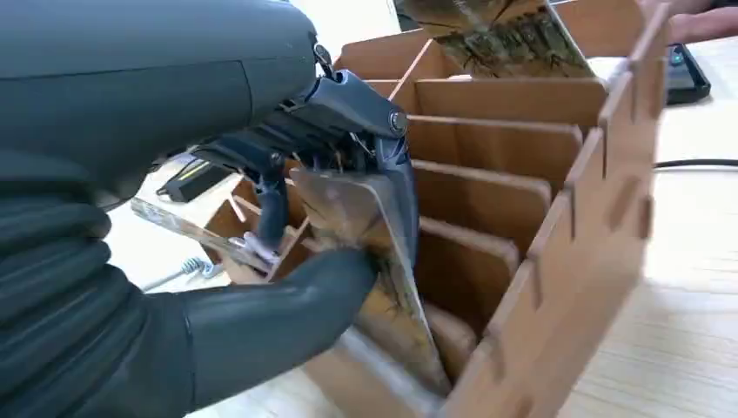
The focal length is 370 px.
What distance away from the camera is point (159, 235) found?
0.401 meters

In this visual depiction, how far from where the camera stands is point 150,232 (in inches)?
16.49

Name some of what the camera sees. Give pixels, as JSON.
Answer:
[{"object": "brown slotted cardboard organiser", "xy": [557, 252]}]

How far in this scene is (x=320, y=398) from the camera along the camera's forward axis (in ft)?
0.575

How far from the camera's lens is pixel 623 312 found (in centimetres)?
17.0

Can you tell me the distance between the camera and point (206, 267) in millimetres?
299
